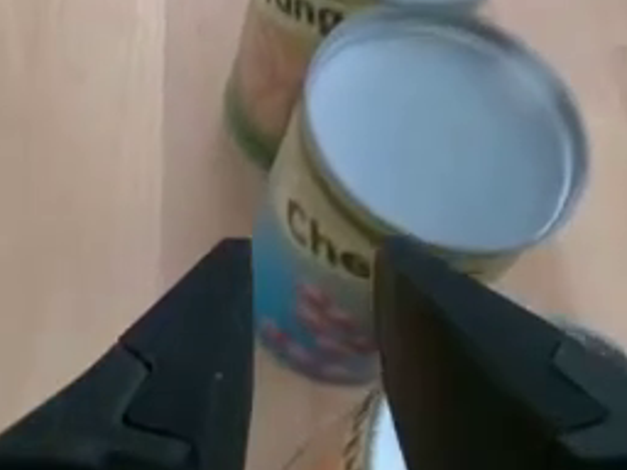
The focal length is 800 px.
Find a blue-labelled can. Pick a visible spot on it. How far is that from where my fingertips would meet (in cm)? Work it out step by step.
Where the fingertips would meet: pixel (327, 280), depth ≈ 10.9 cm
Blue-labelled can: pixel (434, 138), depth ≈ 18.3 cm
Forward = object depth - fingertip depth = 18.3 - 10.9 = 7.4 cm
Right of the fingertips ≈ 3.2 cm
Down from the fingertips ≈ -2.0 cm
Total distance = √(forward² + right² + down²) = √(7.4² + 3.2² + (-2.0)²) = 8.3 cm
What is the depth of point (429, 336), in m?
0.083
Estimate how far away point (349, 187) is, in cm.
17.2
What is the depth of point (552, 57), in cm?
33.8
